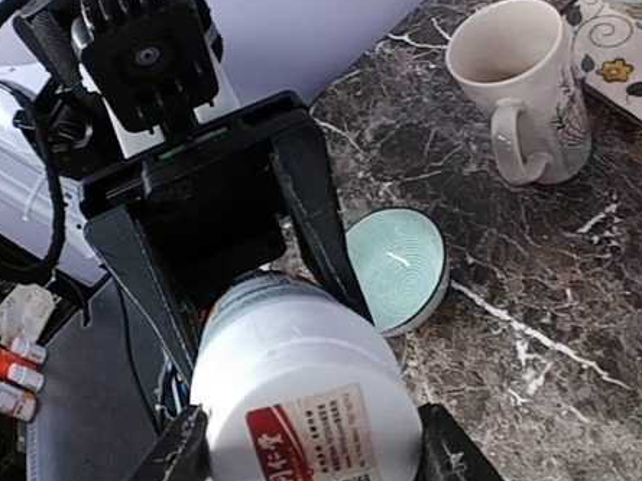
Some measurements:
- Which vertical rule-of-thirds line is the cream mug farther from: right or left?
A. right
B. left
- B
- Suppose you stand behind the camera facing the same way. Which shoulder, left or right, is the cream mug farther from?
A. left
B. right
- A
